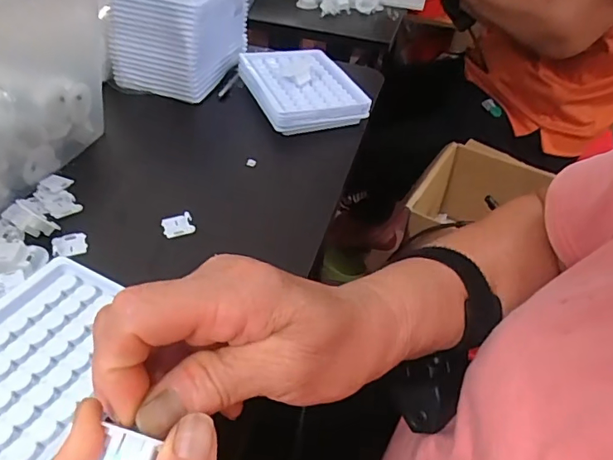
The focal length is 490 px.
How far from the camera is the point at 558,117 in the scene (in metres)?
0.852

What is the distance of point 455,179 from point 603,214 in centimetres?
57.0

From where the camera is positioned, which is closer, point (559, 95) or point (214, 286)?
point (214, 286)

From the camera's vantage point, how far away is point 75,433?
176 mm

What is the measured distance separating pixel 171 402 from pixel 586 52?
2.760ft

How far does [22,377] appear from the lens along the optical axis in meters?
0.250

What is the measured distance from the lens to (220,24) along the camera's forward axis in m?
0.470

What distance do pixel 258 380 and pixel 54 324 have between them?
0.490 ft

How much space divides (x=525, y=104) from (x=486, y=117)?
0.070 metres

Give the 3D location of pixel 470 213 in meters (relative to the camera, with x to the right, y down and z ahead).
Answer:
(0.291, -0.029, 0.875)

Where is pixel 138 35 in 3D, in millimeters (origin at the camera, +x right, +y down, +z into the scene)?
(-159, -184, 465)

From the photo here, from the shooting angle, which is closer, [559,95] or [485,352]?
[485,352]

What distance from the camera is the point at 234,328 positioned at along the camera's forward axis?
0.607 feet

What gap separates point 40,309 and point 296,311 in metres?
0.176

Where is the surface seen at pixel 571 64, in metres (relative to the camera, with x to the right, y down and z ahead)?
(0.424, -0.266, 0.786)

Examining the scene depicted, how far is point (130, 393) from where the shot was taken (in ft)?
0.598

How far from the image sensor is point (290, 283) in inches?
7.68

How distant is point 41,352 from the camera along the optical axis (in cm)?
26.1

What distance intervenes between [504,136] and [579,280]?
711mm

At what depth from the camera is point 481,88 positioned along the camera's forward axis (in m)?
0.864

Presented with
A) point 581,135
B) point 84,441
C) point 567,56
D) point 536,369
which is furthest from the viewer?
point 581,135

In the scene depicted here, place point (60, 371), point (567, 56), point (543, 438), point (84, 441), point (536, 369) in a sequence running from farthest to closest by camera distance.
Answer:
point (567, 56), point (60, 371), point (536, 369), point (543, 438), point (84, 441)
